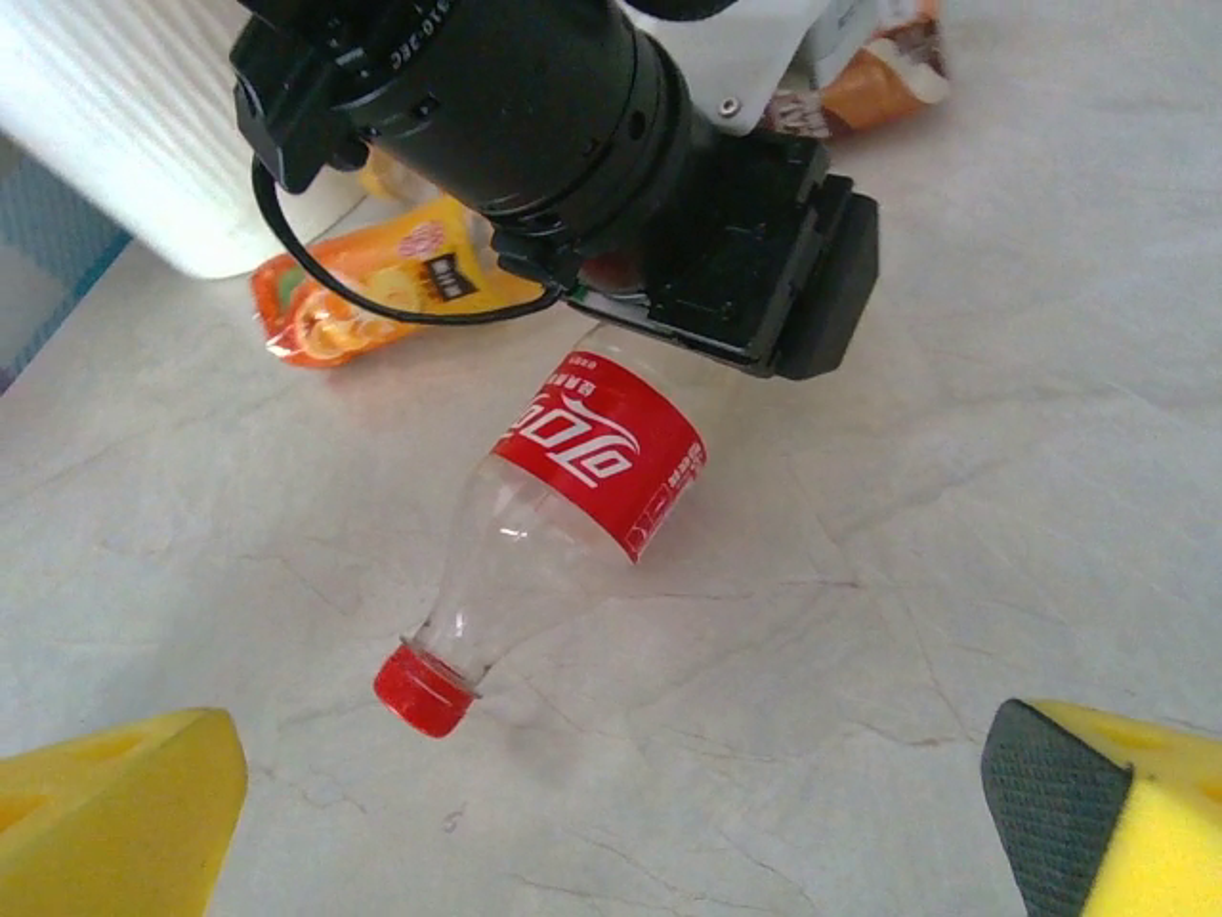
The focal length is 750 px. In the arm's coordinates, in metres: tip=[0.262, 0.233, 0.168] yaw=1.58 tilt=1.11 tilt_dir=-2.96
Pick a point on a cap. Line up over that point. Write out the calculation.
Cap: at (417, 686)
Spot straight below the gripper: (802, 885)
Gap right in the image: about -0.100 m
Gap up in the image: about 0.052 m
Image right, in the arm's axes = (cos(yaw), sin(yaw)) = (cos(1.58), sin(1.58)) = (-0.009, 1.000)
Image up, in the arm's axes = (-sin(yaw), cos(yaw)) = (-1.000, -0.009)
Move = gap right * image right + gap up * image up = -0.100 * (-0.009, 1.000) + 0.052 * (-1.000, -0.009) = (-0.051, -0.100) m
Target = tip + move = (0.262, 0.233) + (-0.051, -0.100) = (0.211, 0.133) m
Length of the move = sqrt((-0.051)^2 + (-0.100)^2) = 0.112 m
Lined up already (within 0.02 m)? 0.112 >= 0.02, so no
